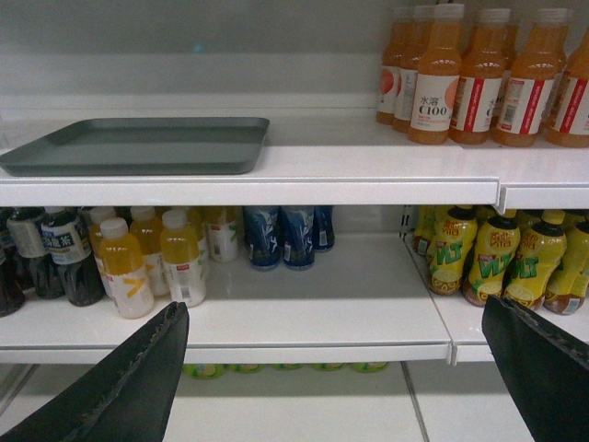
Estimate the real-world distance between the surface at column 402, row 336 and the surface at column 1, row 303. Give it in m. 0.729 m
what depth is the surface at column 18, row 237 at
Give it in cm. 65.2 cm
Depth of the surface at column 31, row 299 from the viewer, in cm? 72.0 cm
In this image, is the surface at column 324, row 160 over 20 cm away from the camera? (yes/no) Yes
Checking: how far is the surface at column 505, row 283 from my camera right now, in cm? 68.4 cm
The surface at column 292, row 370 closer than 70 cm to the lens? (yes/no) No
